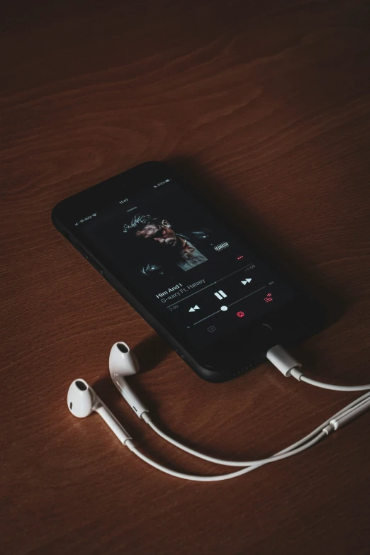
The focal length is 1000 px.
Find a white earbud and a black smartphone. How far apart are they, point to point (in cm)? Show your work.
White earbud: pixel (122, 370), depth ≈ 41.0 cm
Black smartphone: pixel (186, 270), depth ≈ 44.2 cm
Offset in the image plane ≈ 4.9 cm
Depth offset = 44.2 - 41.0 = 3.2 cm
Straight-line distance = √(offset in the image plane² + depth offset²) = √(4.9² + 3.2²) = 5.9 cm
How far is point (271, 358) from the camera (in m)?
0.410
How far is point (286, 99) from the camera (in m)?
0.545
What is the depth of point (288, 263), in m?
0.455
